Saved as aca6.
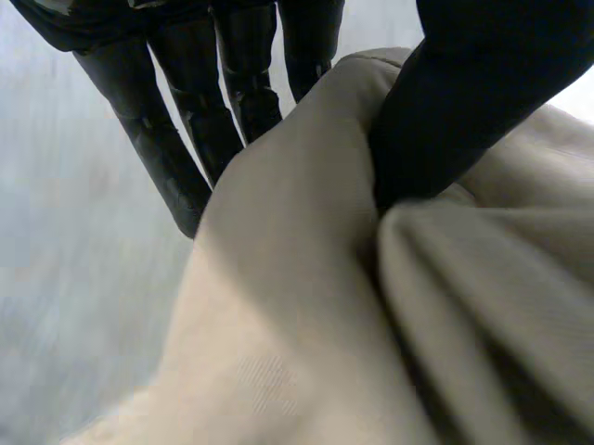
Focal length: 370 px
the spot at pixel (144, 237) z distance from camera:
485 millimetres
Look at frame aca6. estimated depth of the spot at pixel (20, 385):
427 millimetres
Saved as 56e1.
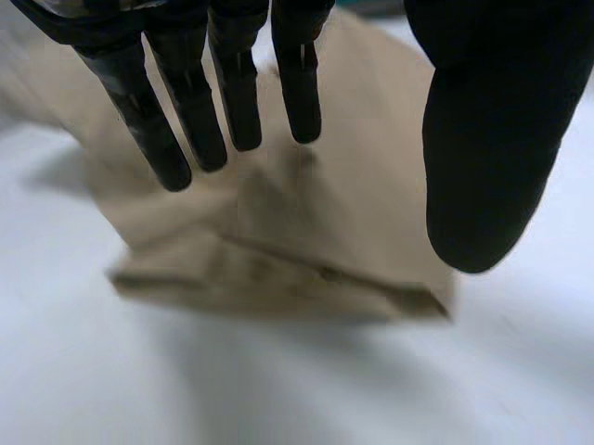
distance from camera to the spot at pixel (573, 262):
329 millimetres
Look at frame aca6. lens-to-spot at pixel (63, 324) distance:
446 millimetres
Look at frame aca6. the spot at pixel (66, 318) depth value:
448 millimetres
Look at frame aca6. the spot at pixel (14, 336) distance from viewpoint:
431 millimetres
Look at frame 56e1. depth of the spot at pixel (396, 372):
284 millimetres
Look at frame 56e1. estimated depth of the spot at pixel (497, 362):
281 millimetres
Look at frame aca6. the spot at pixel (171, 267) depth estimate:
489 millimetres
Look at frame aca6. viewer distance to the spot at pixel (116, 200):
481 millimetres
